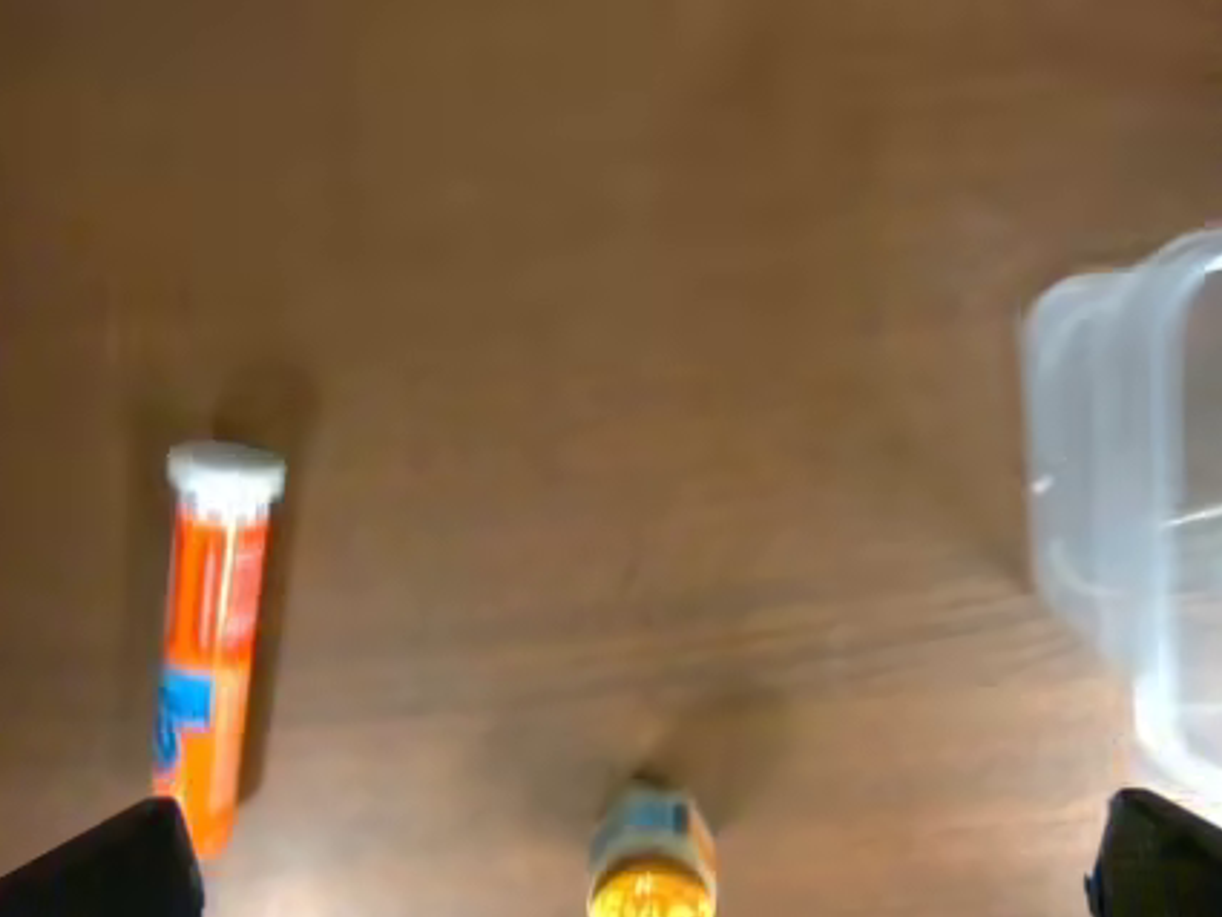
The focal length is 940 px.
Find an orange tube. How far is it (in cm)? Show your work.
Position in the image: (214, 645)
Edges: (205, 858), (228, 444)
Apparent span = √((228 − 205)² + (858 − 444)²) = 415 px
True span ≈ 14.5 cm
Depth = focal length × true span / apparent span = 940 × 14.5 / 415 = 32.8 cm
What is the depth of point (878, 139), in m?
0.289
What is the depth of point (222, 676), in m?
0.306
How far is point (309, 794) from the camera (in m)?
0.341
